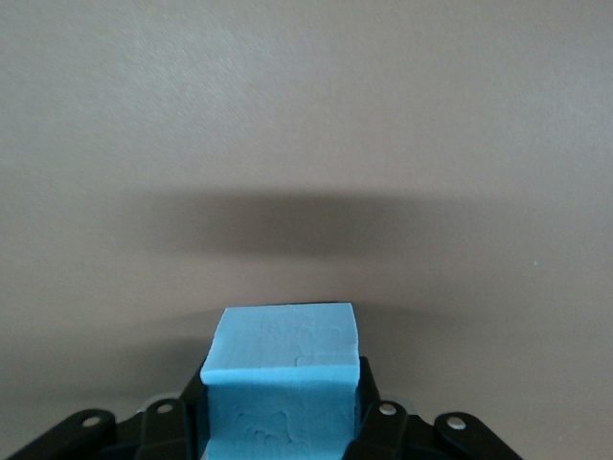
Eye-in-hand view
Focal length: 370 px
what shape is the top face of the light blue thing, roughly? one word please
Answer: square
How far would I have to move to get from the blue block at x=282, y=379 to the point at x=436, y=208 in a straight line? Answer in a sentence.
Answer: distance from the blue block at x=282, y=379 to the point at x=436, y=208 is roughly 9.5 cm
Distance from camera to the point at x=436, y=208: does it exceed 32 cm? Answer yes or no.
Answer: No
what's the gap in depth from the blue block at x=282, y=379 to the point at x=353, y=242
Answer in a sentence.
Answer: Compared with the blue block at x=282, y=379, the point at x=353, y=242 is farther from the lens by 3.0 cm.
The point at x=380, y=107 is how far from the camera? Answer in a sentence.
Answer: The point at x=380, y=107 is at a depth of 14.8 cm.
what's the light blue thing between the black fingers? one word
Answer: block
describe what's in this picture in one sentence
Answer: a light blue block sits between two black gripper fingers in front of a plain greyish-beige surface with soft shadows on it.
